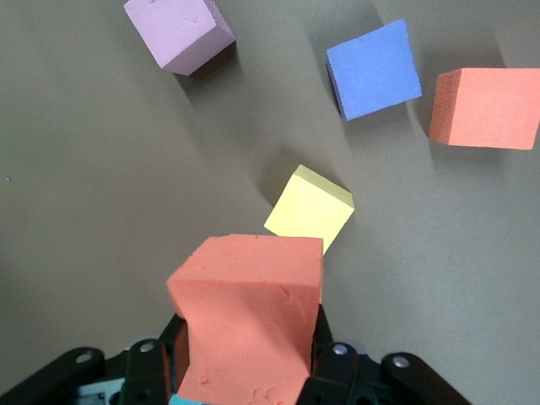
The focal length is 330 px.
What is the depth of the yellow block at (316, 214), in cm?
30.1
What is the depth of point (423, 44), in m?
0.30
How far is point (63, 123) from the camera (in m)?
0.38
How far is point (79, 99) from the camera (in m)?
0.37
